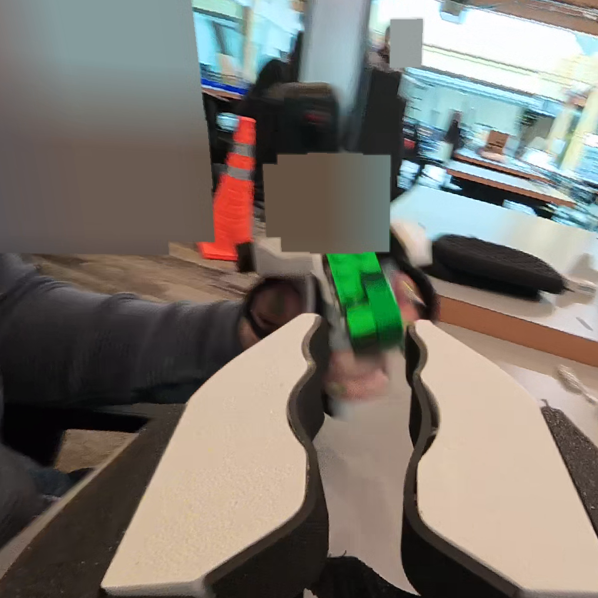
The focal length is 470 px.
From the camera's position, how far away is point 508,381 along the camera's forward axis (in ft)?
0.31

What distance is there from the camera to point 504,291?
0.59 metres

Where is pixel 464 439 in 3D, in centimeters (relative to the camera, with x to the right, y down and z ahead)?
(3.0, 2.6, 8.0)

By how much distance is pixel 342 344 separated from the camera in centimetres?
22.0

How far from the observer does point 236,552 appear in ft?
0.21

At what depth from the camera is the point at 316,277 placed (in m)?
0.17

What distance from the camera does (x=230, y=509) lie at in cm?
7.1

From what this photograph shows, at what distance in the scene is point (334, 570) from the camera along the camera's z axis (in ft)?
0.69

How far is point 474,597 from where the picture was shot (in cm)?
5.8

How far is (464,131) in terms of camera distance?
15.606 feet
